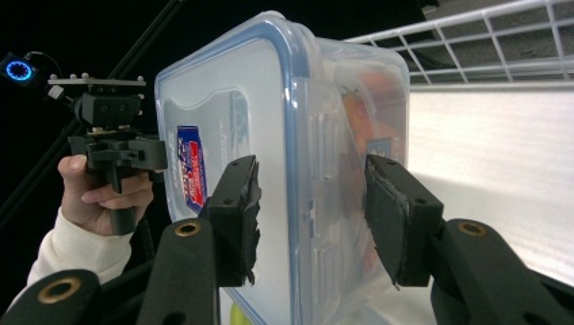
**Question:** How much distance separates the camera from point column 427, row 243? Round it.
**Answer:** 0.07m

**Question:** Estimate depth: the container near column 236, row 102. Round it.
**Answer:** 0.13m

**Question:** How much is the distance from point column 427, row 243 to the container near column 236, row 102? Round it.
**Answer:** 0.10m

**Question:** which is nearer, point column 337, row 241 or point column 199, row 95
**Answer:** point column 337, row 241

